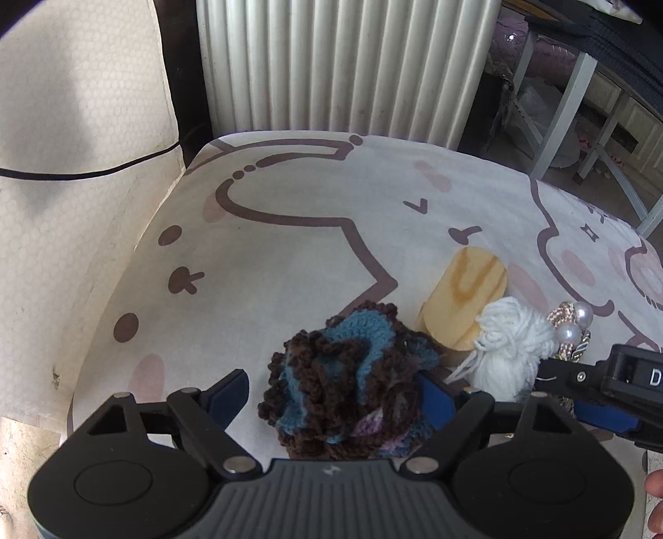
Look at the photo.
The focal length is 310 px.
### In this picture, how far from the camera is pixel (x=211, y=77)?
29.5cm

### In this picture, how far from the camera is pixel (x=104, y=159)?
17.3cm

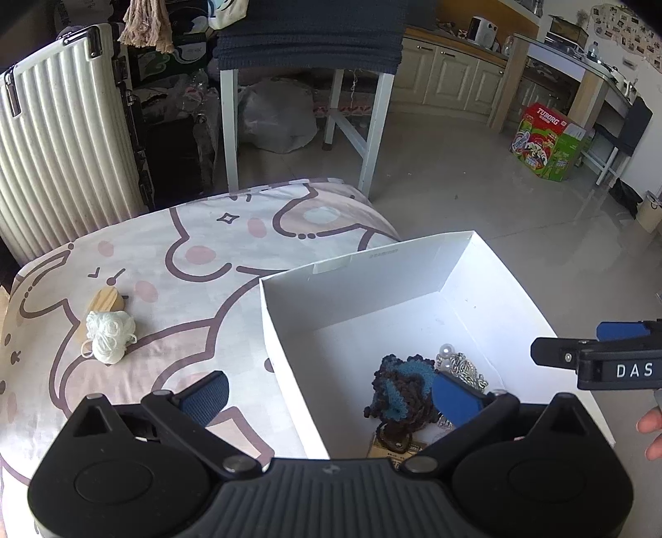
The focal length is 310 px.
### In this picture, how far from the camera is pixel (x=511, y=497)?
4.4cm

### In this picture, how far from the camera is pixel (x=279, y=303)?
29.4cm

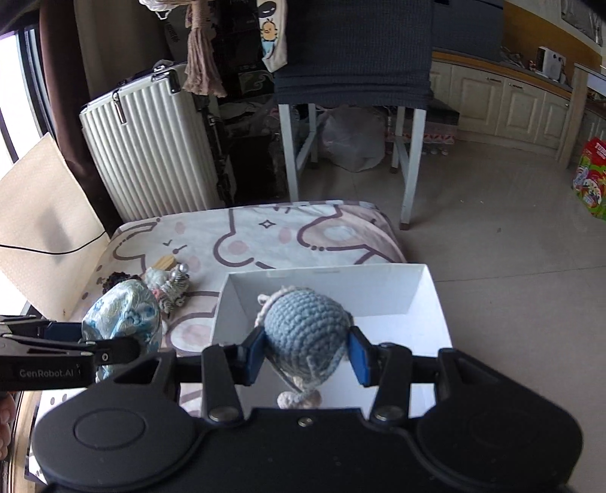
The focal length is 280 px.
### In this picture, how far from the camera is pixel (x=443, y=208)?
90.6cm

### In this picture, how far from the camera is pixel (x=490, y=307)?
61.7cm

